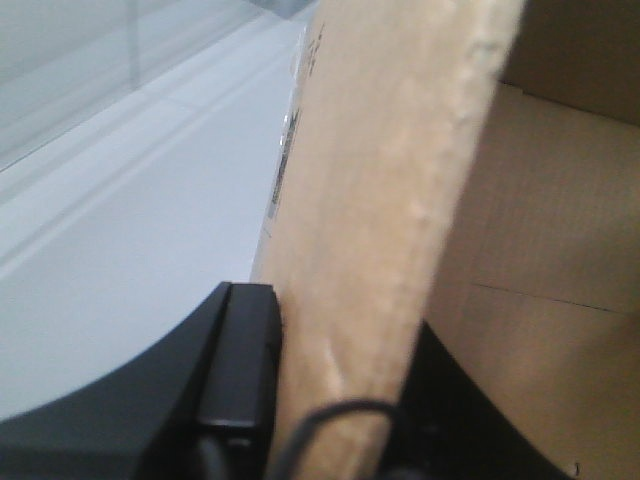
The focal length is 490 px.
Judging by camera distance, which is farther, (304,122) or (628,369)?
(628,369)

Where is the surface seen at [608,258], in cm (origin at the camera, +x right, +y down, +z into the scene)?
(21.2, 2.8, 35.1)

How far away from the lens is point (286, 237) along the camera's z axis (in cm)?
12.9

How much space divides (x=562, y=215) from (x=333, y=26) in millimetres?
277

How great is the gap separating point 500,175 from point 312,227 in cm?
28.7

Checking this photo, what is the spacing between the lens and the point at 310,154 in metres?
0.128

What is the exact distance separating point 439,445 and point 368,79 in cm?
5.9

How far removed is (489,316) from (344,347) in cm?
30.7

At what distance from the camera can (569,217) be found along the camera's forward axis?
13.78 inches

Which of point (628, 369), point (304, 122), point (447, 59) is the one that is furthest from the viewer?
point (628, 369)

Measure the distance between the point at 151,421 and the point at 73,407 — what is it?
0.035 feet

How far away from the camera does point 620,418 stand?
33.8 cm

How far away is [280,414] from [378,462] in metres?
0.019

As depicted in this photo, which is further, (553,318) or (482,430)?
(553,318)

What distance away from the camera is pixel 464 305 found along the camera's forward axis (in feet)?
1.136

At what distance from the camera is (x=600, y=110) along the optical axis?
34.0 centimetres

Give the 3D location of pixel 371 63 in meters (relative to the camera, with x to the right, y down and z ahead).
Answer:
(0.011, -0.028, 0.088)

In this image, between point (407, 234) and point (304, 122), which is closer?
point (407, 234)

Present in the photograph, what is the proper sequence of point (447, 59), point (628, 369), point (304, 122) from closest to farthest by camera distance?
point (447, 59) → point (304, 122) → point (628, 369)

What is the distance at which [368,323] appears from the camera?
0.215 feet

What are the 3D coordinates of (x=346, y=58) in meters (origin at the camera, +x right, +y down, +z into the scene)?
(0.008, -0.036, 0.110)

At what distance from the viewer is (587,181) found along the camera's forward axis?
35.2 centimetres

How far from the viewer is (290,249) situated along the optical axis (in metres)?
0.118
